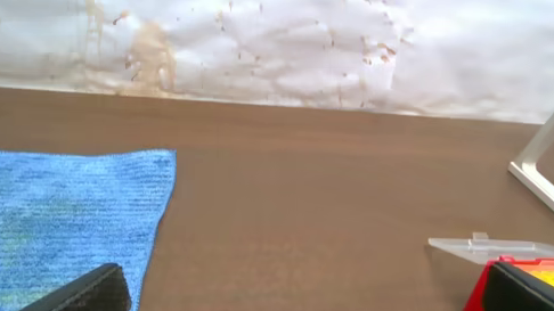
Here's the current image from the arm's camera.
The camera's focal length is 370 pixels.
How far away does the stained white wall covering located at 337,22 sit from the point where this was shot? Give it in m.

0.562m

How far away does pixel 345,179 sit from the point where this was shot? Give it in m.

0.447m

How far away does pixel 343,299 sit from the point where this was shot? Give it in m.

0.297m

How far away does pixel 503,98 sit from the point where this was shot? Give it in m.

0.650m

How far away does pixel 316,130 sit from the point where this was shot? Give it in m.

0.552m

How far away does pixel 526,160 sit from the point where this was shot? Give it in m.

0.490m

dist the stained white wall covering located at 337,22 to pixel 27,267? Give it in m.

0.488m

